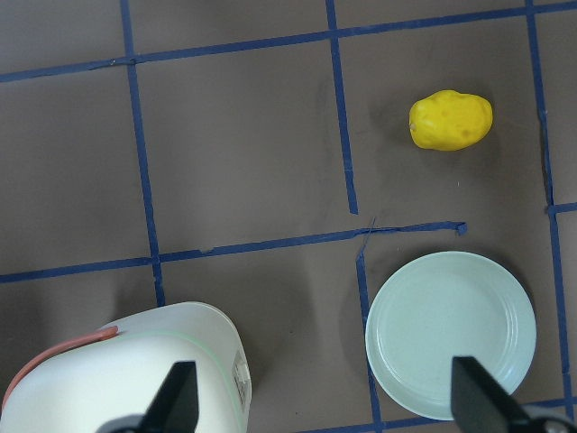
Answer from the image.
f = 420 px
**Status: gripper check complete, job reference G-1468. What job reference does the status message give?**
G-1468

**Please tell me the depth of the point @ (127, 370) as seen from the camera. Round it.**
33 centimetres

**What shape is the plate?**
The plate is round.

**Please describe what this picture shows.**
A brown surface marked with a grid of blue lines holds a yellow lumpy object, a pale plate and a large white rounded object, with dark gripper fingers at the bottom edge.

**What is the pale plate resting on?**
The brown surface with blue lines

